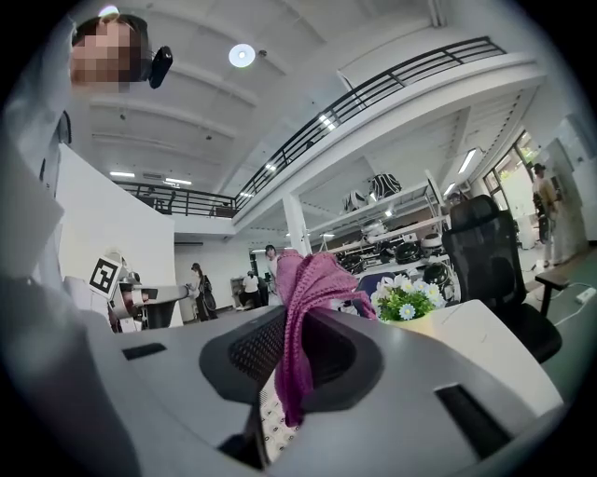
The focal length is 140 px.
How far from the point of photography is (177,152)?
13.680 ft

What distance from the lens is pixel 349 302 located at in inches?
71.62

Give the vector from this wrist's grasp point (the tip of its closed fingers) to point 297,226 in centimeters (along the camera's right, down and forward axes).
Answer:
(0.7, -21.8, 229.9)

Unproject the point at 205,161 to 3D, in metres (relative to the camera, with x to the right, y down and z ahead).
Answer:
(-4.103, -3.367, 5.233)

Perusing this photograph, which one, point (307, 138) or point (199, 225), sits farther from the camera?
point (199, 225)

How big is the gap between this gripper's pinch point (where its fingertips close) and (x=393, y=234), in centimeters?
178.7

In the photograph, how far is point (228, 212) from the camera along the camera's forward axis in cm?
455.4

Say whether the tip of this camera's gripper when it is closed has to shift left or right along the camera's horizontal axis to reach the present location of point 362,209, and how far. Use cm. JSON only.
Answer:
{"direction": "right", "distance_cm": 86.3}

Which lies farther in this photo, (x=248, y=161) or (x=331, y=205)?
(x=248, y=161)

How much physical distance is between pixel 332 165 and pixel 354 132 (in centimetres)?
57.0

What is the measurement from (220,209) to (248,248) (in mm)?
1966

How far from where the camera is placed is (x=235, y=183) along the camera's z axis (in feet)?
24.549

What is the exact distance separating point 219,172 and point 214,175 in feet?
2.073

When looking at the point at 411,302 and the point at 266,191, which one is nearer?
the point at 411,302

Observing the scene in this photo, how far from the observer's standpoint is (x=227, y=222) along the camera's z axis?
13.604 feet

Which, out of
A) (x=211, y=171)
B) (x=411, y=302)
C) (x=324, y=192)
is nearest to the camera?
(x=411, y=302)

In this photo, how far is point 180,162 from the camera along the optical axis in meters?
4.697

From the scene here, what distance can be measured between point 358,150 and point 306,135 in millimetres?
1432

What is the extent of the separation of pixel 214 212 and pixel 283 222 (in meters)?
2.406

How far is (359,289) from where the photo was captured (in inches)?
42.81

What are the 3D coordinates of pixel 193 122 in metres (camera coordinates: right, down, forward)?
(-3.577, -3.948, 3.386)

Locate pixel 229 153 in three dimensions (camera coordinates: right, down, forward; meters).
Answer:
(-2.833, -3.520, 5.110)

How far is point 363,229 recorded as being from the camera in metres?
1.814

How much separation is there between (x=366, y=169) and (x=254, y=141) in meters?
3.559

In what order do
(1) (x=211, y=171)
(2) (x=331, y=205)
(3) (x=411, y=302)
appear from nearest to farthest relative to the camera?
1. (3) (x=411, y=302)
2. (2) (x=331, y=205)
3. (1) (x=211, y=171)

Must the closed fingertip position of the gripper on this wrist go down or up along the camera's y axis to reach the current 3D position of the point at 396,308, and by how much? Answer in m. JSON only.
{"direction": "down", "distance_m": 0.117}

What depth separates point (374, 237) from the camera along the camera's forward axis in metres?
1.603
